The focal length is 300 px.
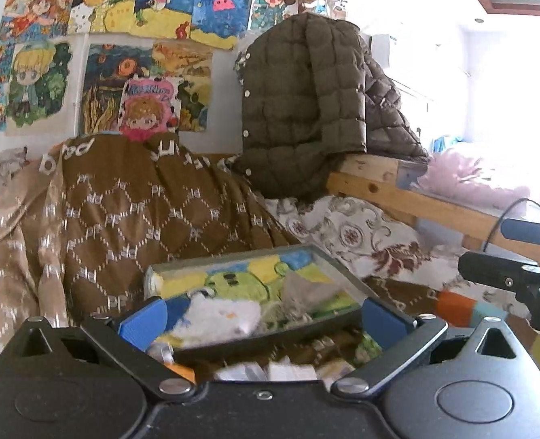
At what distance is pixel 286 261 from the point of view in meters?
0.62

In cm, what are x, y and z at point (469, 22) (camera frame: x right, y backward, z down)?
(194.8, -199.2, -192.4)

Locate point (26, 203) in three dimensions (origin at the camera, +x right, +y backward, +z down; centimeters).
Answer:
(-53.4, -50.6, -3.9)

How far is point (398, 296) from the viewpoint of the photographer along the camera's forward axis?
485 mm

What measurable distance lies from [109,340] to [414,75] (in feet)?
7.38

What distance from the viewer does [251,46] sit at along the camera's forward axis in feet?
3.09

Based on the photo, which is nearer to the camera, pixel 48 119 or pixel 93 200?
pixel 93 200

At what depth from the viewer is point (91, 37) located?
81.5cm

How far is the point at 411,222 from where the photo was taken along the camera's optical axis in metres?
0.69

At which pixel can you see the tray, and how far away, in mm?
(247,289), 538 mm

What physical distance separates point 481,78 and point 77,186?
10.486ft

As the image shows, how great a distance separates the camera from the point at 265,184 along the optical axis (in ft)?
3.17

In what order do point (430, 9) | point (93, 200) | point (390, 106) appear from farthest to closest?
1. point (430, 9)
2. point (390, 106)
3. point (93, 200)

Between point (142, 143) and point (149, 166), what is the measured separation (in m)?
0.12

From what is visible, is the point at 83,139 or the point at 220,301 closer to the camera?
the point at 220,301

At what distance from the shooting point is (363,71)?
808 mm

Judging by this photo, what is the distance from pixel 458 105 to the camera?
2237mm

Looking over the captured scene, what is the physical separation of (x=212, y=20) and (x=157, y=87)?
37.6 centimetres
